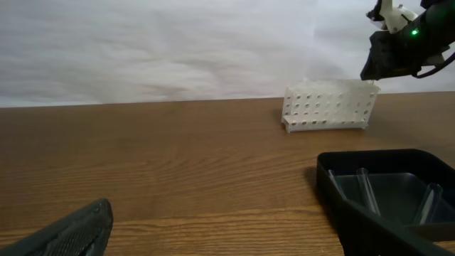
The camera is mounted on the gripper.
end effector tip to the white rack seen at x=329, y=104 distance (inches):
17.4
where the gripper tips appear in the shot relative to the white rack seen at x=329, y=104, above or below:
below
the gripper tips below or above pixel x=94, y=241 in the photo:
above
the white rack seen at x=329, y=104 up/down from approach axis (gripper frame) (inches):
down by 3.6
